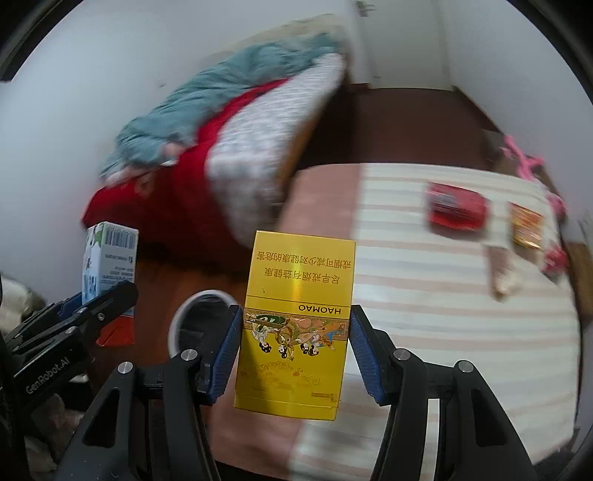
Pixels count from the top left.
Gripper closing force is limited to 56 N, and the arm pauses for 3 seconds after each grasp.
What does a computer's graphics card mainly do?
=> It processes and produces the images shown on the screen.
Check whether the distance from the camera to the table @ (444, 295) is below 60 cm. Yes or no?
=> Yes.
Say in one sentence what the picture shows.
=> A gripper holds up a yellow box printed with Chinese characters in a room with a bed and a striped surface holding small items.
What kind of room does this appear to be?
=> It appears to be a bedroom with white walls and a dark reddish-brown floor.
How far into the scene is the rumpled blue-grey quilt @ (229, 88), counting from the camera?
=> About 103.8 cm.
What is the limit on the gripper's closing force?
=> 56 N
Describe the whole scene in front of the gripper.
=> Black and blue gripper fingers are holding a yellow box in front of a surface with a striped cover, where a few small items lie. Behind it, a bed with rumpled covers stands along the left wall. A pale door is visible at the far end of the room.
